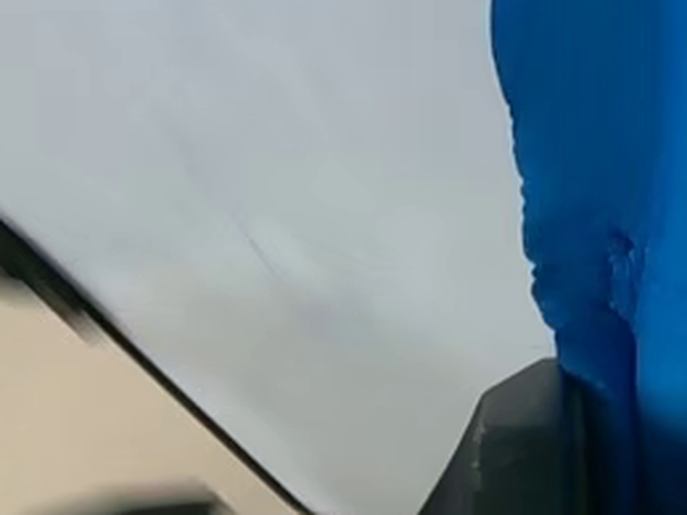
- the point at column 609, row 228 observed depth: 8.5 centimetres
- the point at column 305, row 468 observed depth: 24.0 centimetres
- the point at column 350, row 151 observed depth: 13.8 centimetres
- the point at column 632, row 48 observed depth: 8.3 centimetres
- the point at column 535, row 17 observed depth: 8.5 centimetres
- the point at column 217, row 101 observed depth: 14.4 centimetres
